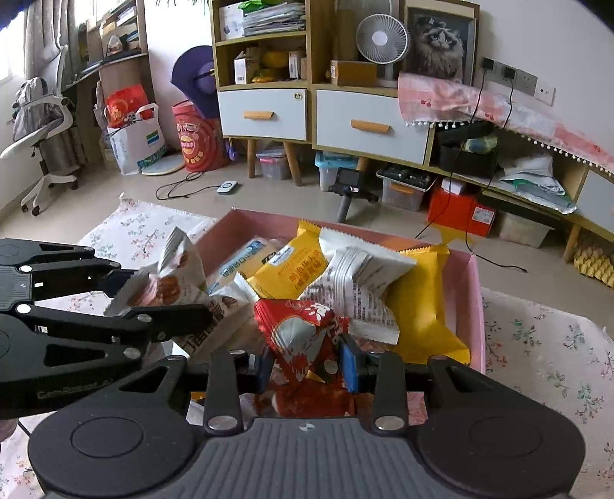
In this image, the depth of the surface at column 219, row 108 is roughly 92.0 cm.
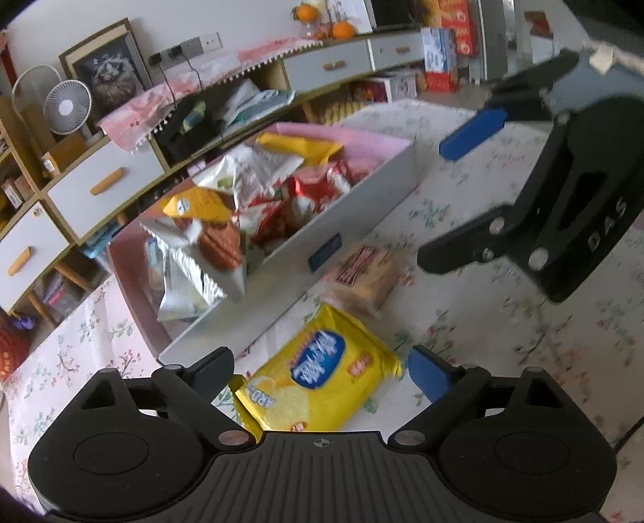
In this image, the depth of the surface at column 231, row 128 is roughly 90.0 cm.
